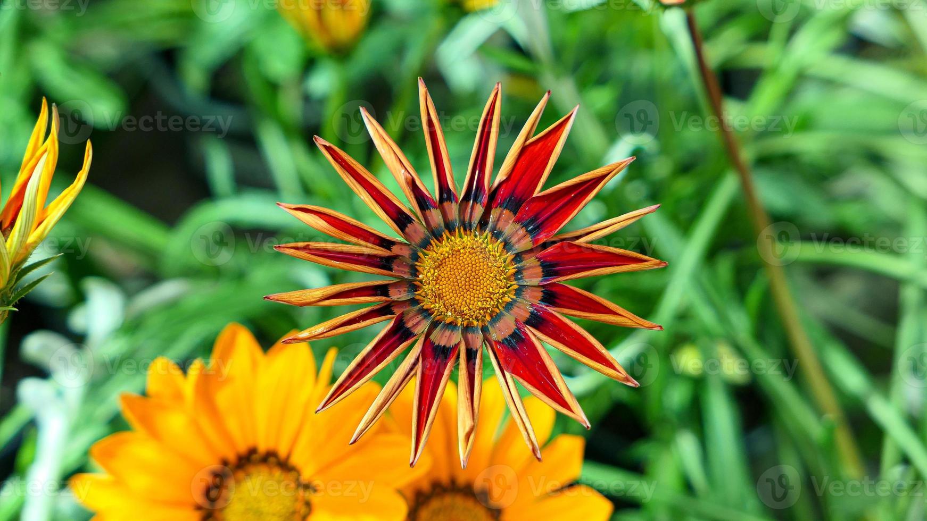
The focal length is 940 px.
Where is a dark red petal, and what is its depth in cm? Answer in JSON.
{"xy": [438, 156], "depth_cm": 17.6}
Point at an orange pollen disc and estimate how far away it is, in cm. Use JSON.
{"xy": [464, 278], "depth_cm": 18.8}
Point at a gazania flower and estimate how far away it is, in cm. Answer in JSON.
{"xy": [469, 272], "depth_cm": 18.9}
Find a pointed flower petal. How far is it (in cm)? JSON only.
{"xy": [480, 163], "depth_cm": 18.0}
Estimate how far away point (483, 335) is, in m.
0.188
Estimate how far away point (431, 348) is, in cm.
18.3
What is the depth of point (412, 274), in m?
0.190
